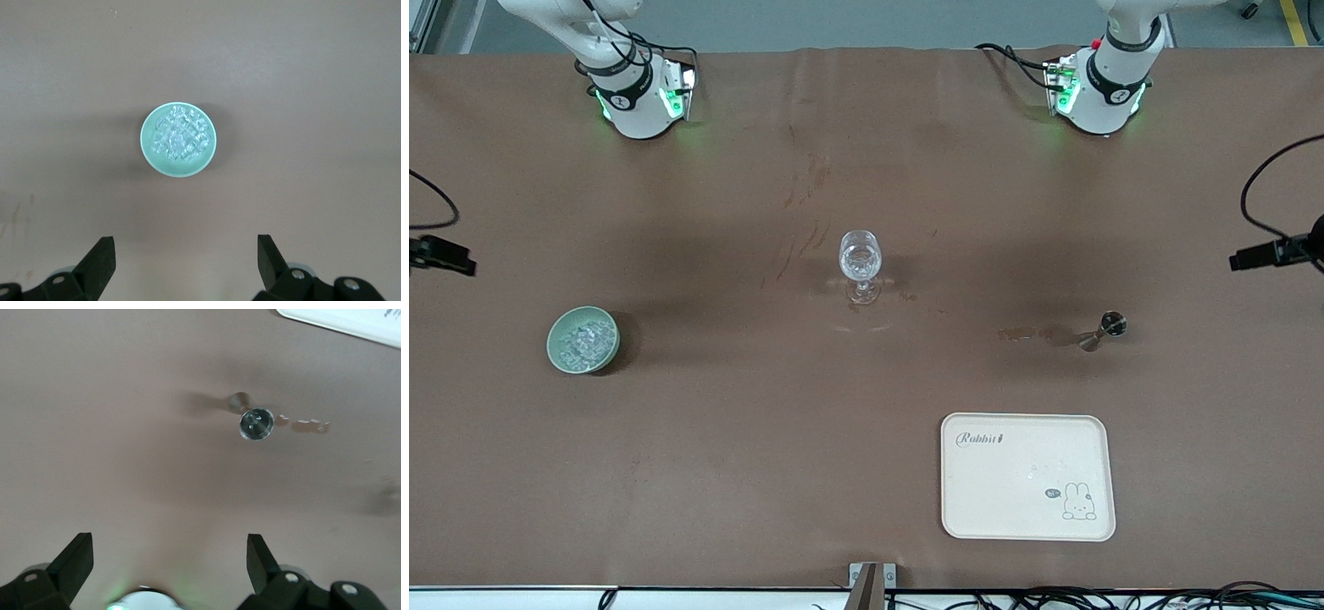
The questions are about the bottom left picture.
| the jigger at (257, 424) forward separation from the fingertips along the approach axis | 21 cm |
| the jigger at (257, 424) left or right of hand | right |
